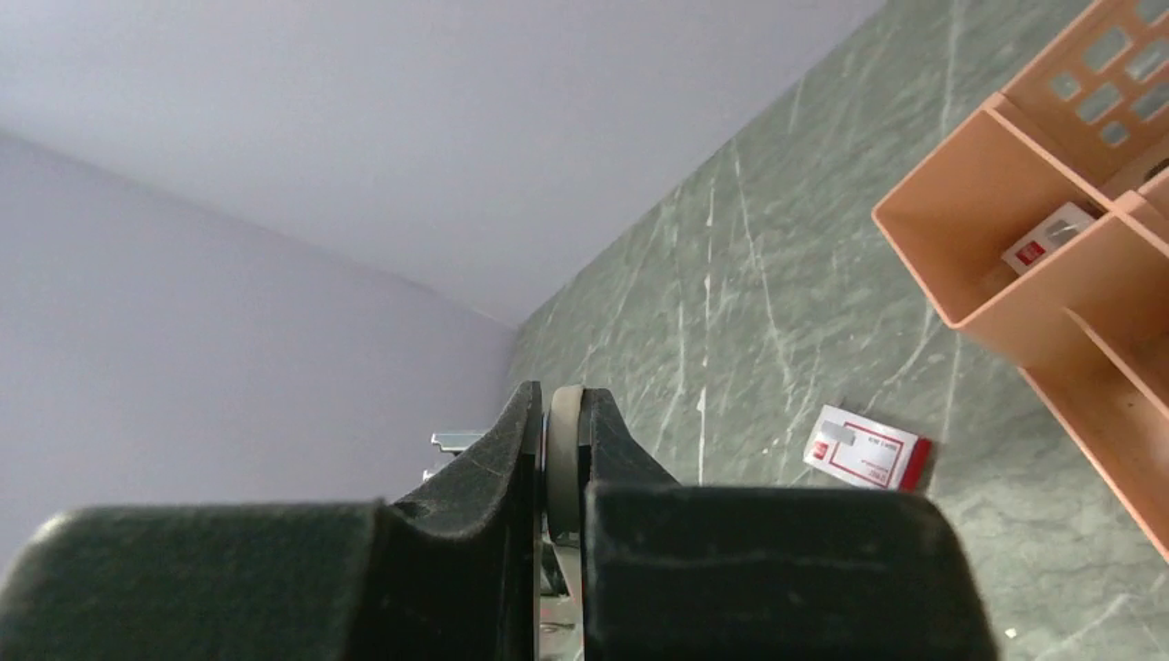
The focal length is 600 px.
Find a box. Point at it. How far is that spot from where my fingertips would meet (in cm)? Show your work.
Where the fingertips would meet: pixel (572, 403), depth ≈ 14.9 cm
Box: pixel (862, 450), depth ≈ 33.5 cm
Ahead = object depth - fingertip depth = 33.5 - 14.9 = 18.6 cm
Right of the fingertips ≈ 15.6 cm
Down from the fingertips ≈ 5.1 cm
Total distance = √(ahead² + right² + down²) = √(18.6² + 15.6² + 5.1²) = 24.8 cm
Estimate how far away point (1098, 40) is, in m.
0.23
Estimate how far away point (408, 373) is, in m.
0.92
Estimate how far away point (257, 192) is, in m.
0.82
